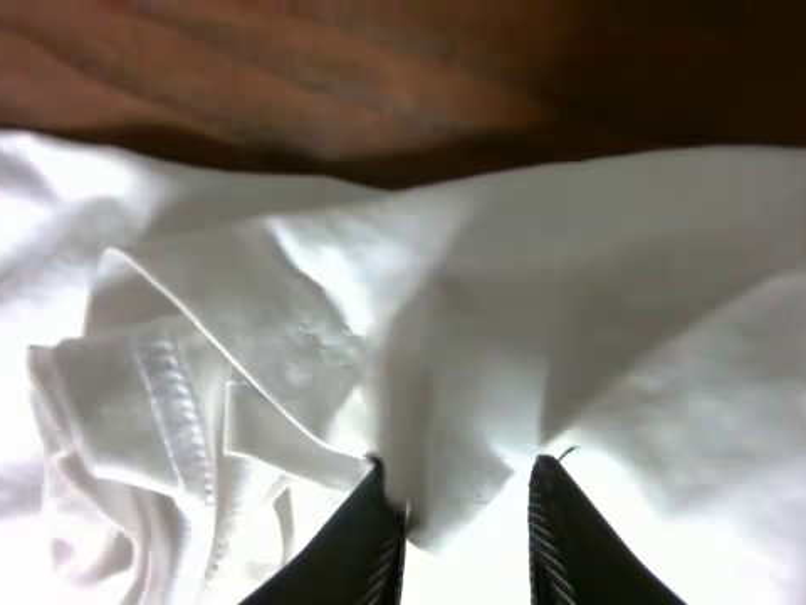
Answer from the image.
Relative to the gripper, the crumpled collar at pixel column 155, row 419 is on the left.
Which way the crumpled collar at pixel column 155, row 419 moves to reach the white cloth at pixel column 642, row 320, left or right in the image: right.
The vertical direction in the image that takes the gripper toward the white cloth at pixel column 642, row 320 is up.
